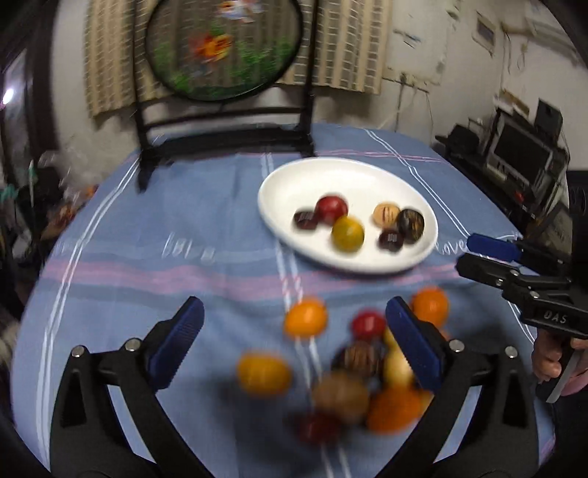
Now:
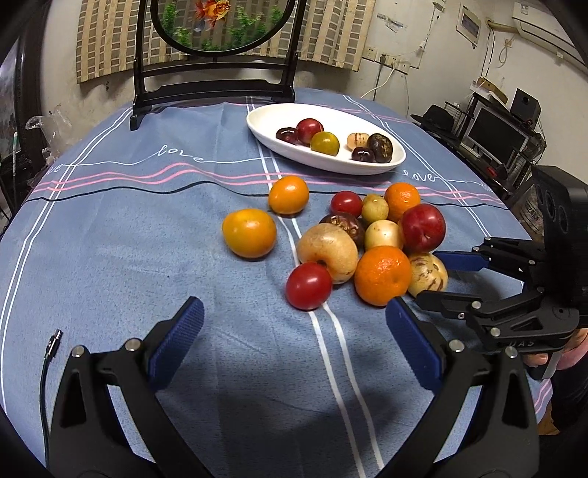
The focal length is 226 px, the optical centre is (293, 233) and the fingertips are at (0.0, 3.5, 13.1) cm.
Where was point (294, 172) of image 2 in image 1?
[313, 274]
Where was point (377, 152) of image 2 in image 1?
[407, 233]
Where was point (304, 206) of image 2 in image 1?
[322, 328]
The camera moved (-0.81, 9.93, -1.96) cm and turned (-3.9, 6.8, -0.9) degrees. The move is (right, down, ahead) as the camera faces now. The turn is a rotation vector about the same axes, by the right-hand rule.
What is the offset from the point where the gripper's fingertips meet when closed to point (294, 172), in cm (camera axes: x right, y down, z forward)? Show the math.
In image 1: (313, 274)
Lens distortion: small
Corrected for the turn = (313, 274) rotated by (3.9, -6.8, 0.9) degrees = (286, 258)
Shift in y = 258 - 172 = 86 px
Pixels from centre = 258 - 233 = 25 px
Depth = (focal length × move down - pixels from centre × move ahead) / shift = (226 × 9.93 - 25 × (-1.96)) / 86 = (2244.18 - (-49)) / 86 = 2293.18 / 86 = 26.7 cm
Right of the camera ≈ 0.1 cm
Down from the camera ≈ -7.4 cm
Offset = (right, down, depth) - fingertips = (0.1, -7.4, 26.7) - (0.0, 3.5, 13.1) = (0.1, -10.9, 13.6) cm
Between the fingers? no
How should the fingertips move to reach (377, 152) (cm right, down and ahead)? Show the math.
In image 1: (407, 233)
Lens distortion: too large to triangulate
Depth ≈ 29.1 cm
Right of the camera ≈ 11.9 cm
Down from the camera ≈ -11.5 cm
Offset = (right, down, depth) - fingertips = (11.9, -11.5, 29.1) - (0.0, 3.5, 13.1) = (11.9, -15.0, 16.0) cm
Between the fingers? no
